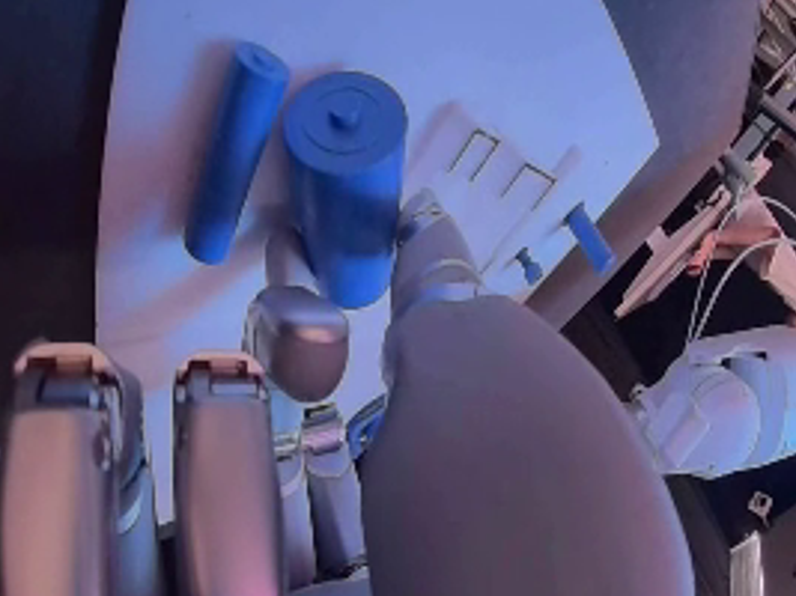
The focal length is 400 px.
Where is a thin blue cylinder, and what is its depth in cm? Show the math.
Position in the image: (237, 150)
Edges: (201, 259), (266, 52)
Apparent size = sqrt((266 - 201)^2 + (259 - 52)^2) = 217 px
Actual size ≈ 5.0 cm
Distance = focal length * actual size / apparent size = 400 * 5.0 / 217 = 9.2 cm
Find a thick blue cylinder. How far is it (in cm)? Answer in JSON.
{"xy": [344, 177], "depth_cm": 9.7}
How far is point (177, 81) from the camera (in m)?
0.082
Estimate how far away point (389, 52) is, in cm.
10.9
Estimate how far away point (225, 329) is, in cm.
16.5
